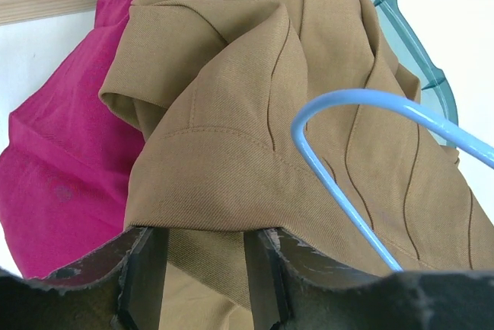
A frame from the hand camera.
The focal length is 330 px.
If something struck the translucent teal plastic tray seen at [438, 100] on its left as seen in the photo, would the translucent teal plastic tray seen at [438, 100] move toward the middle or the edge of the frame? the edge
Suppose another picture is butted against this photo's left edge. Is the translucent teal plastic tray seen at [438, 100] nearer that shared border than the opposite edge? no
